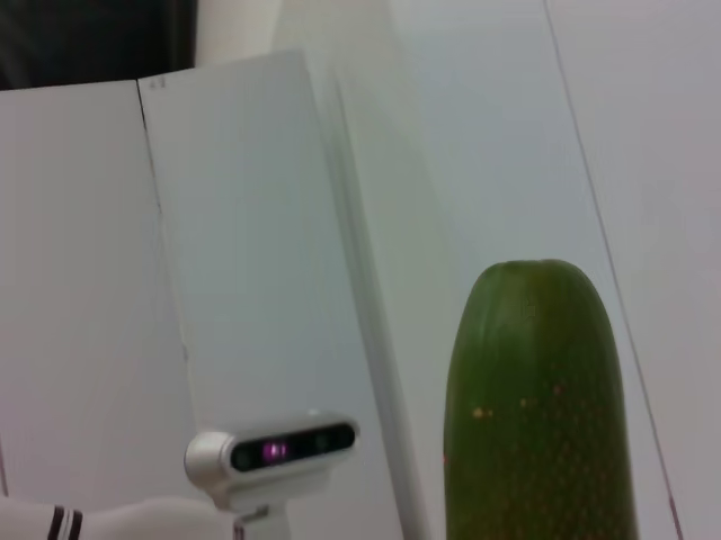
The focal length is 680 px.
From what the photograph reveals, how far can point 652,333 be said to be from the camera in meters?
0.61

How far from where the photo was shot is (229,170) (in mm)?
1263

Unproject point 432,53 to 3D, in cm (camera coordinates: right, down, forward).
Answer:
(8.4, -28.9, 90.1)

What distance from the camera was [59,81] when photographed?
2.37m

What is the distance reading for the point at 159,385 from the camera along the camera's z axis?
121.2 cm

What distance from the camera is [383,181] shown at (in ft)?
3.79

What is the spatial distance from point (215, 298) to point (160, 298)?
9.5cm

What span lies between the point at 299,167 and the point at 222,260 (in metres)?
0.23

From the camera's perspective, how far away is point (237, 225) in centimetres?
125.9

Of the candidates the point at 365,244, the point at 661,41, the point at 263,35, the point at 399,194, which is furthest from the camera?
the point at 263,35

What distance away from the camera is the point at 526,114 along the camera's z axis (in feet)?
2.38

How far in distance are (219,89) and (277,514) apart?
104.7cm

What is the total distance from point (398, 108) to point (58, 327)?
0.69 meters

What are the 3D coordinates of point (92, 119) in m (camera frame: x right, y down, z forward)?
(-0.488, -0.272, 1.220)

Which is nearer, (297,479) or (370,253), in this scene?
(297,479)

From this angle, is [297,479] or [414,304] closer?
[297,479]

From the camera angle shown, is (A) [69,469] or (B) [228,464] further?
(A) [69,469]

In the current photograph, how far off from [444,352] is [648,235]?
0.49 metres

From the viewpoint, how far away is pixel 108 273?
120.7 centimetres

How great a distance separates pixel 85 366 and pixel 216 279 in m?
0.27

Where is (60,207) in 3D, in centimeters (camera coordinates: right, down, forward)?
(-53.5, -11.4, 119.6)

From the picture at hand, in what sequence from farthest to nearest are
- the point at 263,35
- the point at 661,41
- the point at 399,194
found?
the point at 263,35 > the point at 399,194 > the point at 661,41

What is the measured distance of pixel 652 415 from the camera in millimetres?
628
